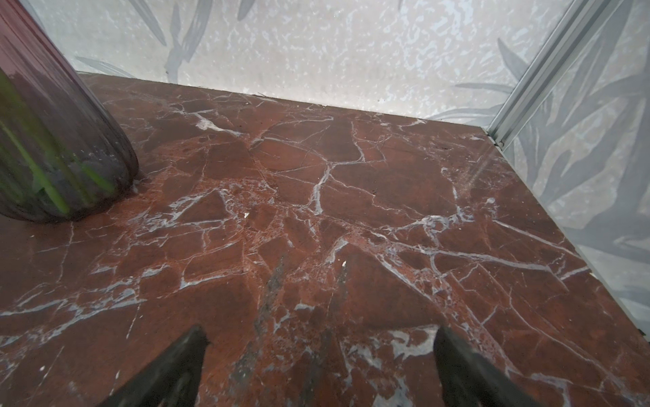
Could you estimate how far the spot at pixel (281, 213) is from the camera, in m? The spot at pixel (281, 213) sits about 0.228 metres away.
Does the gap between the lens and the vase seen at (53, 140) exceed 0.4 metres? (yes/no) no
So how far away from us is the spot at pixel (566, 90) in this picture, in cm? The camera is 33.6 centimetres from the spot at pixel (566, 90).
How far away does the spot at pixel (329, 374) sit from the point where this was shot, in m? Around 0.148 metres.
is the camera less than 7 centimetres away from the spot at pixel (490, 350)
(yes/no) no
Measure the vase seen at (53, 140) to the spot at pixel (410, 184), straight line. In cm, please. I'd say 32.8 centimetres.
